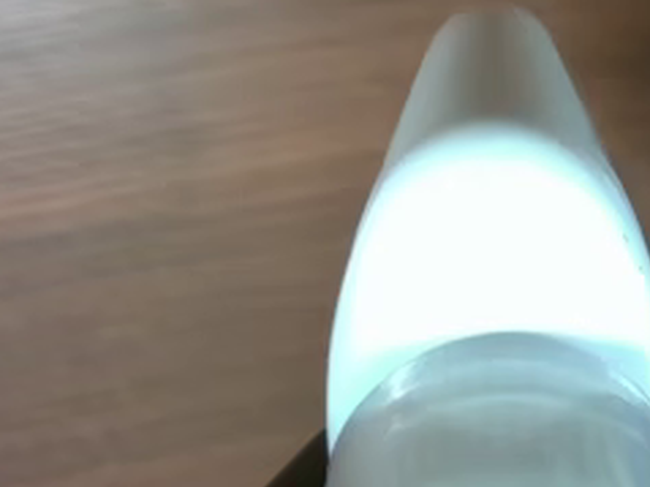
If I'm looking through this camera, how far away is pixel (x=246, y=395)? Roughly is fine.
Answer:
Roughly 29 centimetres.
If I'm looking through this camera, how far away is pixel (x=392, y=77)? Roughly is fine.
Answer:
Roughly 24 centimetres.
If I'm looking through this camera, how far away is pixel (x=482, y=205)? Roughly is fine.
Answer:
Roughly 7 centimetres.
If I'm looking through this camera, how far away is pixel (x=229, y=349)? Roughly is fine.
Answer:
Roughly 29 centimetres.
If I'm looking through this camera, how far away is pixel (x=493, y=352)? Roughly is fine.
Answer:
Roughly 7 centimetres.
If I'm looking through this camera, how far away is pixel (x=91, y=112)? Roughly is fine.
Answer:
Roughly 26 centimetres.
